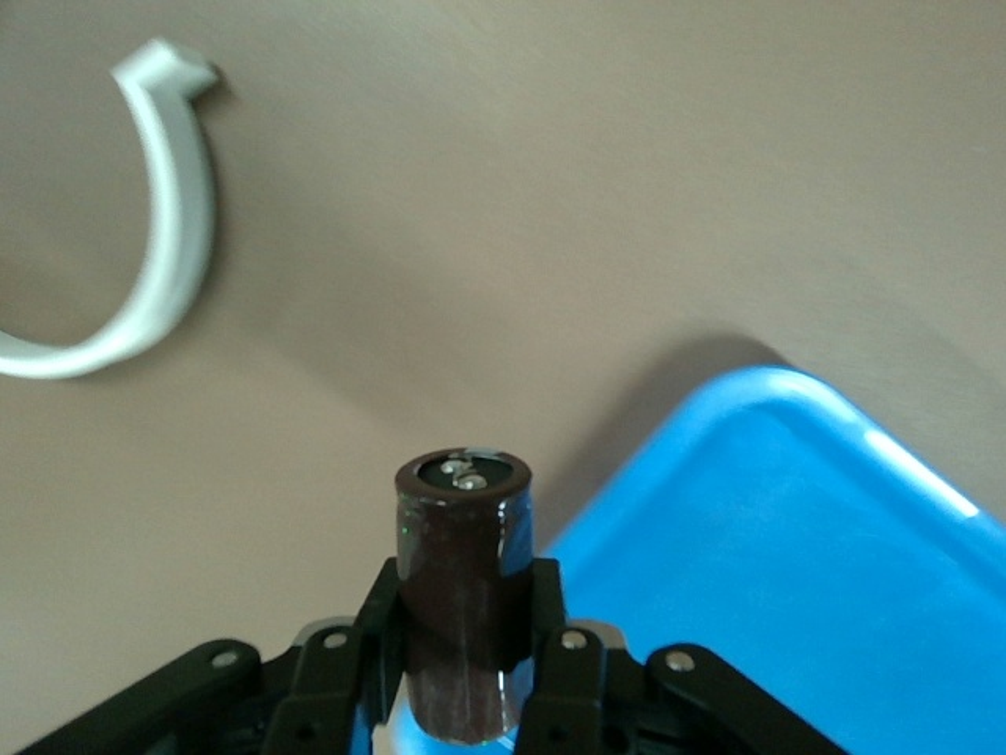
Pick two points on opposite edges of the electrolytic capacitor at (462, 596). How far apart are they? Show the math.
True size ≈ 3.0 cm
Opposite edges: (400, 596), (532, 596)
Size in pixels = 532 − 400 = 132 px
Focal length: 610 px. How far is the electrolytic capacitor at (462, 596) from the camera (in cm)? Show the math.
Depth = focal length × true size / size in pixels = 610 × 3.0 / 132 = 13.9 cm
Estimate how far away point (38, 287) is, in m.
0.280
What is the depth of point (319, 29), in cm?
23.7
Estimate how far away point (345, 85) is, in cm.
24.2
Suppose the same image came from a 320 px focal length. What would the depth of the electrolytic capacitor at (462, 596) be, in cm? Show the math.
Depth = focal length × true size / size in pixels = 320 × 3.0 / 132 = 7.3 cm
